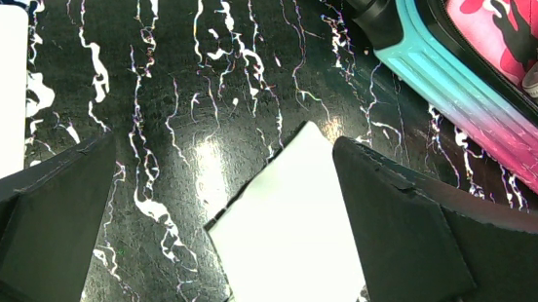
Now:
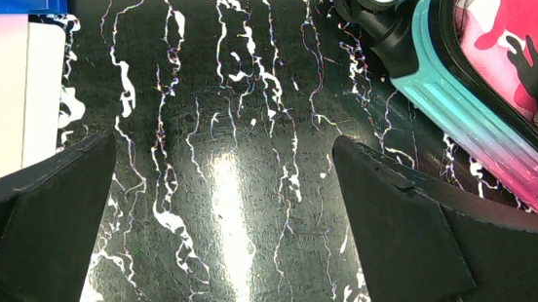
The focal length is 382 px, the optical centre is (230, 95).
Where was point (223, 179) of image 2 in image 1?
[207, 163]
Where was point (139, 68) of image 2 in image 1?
[112, 50]
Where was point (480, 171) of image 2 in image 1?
[465, 141]
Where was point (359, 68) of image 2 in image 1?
[341, 41]
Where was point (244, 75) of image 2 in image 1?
[223, 53]
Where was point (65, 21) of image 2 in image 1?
[27, 2]
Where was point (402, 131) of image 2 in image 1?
[387, 104]
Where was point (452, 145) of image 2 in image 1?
[437, 116]
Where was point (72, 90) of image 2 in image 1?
[39, 75]
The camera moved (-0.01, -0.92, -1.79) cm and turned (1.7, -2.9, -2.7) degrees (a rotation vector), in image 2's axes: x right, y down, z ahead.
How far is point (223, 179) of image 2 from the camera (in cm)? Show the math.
Match in image 1: (207, 163)
Lens distortion: small
With the camera's turn undone = (207, 163) rotated by (-1.7, 2.9, 2.7) degrees = (223, 174)
Disparity in y = 174 − 179 = -5 px, too small to triangulate
Depth ≈ 36.4 cm
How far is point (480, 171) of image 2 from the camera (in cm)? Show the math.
Match in image 1: (465, 141)
Lens distortion: small
With the camera's turn undone = (465, 141) rotated by (-1.7, 2.9, 2.7) degrees = (491, 166)
Disparity in x = 491 − 480 = 11 px
Pixels from centre = 491 − 230 = 261 px
Depth = (focal length × move right − pixels from centre × move ahead) / disparity = (382 × (-0.01) − 261 × (-1.79)) / 11 = (-3.82 − (-467.19)) / 11 = 463.37 / 11 = 42.1 cm
